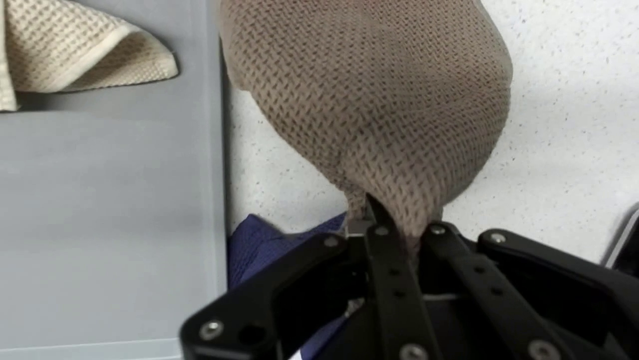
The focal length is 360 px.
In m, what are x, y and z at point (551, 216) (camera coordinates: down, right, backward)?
(0.042, 0.237, -0.378)

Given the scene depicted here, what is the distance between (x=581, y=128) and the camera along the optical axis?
1.102 ft

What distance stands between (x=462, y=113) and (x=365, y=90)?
0.04 metres

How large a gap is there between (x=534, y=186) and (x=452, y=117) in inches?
10.34

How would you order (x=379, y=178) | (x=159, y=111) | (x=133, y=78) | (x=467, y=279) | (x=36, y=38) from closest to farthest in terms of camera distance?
(x=467, y=279) → (x=379, y=178) → (x=36, y=38) → (x=133, y=78) → (x=159, y=111)

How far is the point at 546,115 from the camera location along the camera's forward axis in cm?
32.5

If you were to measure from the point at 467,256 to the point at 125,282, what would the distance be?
1.063ft

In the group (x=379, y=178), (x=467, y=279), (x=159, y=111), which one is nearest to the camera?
(x=467, y=279)

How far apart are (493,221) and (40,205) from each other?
405 mm

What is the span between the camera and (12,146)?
26.5 centimetres

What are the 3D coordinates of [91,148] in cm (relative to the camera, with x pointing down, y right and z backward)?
(-2.0, -17.5, -27.5)

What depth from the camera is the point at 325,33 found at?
15.4 centimetres

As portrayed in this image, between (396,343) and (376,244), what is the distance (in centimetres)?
4.1

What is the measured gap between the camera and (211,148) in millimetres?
277

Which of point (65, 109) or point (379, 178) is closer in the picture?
point (379, 178)

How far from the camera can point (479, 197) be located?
35.4 centimetres

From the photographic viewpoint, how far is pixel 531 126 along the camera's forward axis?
1.077 ft

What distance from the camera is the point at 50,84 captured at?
0.23 m

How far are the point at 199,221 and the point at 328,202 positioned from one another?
0.375 ft

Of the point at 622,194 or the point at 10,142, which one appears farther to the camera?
the point at 622,194

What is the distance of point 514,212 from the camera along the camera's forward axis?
0.37 m

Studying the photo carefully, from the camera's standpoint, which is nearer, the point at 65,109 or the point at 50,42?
the point at 50,42

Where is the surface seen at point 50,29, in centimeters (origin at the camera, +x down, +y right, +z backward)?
(-8.2, -15.3, -20.5)
